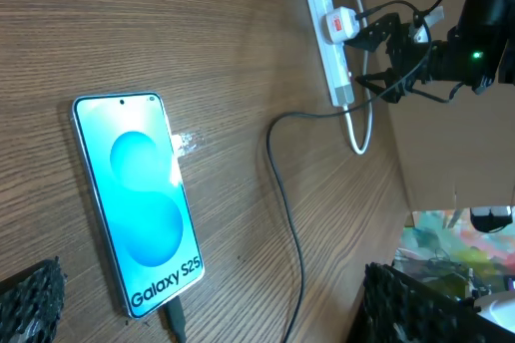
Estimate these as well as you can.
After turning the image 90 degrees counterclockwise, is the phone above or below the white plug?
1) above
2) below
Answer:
2) below
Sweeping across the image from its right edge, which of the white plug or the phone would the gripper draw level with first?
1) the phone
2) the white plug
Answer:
2) the white plug
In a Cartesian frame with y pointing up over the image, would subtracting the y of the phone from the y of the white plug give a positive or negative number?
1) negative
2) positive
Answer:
2) positive
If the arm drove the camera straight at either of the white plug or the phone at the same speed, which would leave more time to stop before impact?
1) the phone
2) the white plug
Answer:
2) the white plug
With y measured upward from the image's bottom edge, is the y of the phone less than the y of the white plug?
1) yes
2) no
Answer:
1) yes
